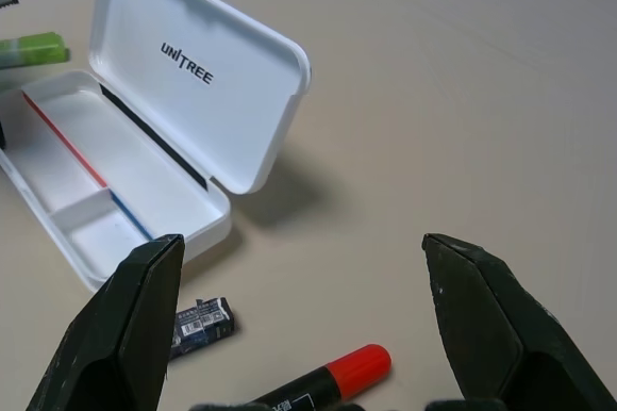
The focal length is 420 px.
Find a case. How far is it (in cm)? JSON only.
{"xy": [114, 155], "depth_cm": 29.1}
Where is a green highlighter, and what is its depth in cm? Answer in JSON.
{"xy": [38, 49], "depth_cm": 36.4}
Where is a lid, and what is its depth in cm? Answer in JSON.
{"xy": [216, 81], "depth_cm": 26.4}
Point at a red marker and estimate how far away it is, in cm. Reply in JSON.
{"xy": [338, 380], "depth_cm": 19.1}
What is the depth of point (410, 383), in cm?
20.2
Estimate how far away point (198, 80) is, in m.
0.274
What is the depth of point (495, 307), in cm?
8.4
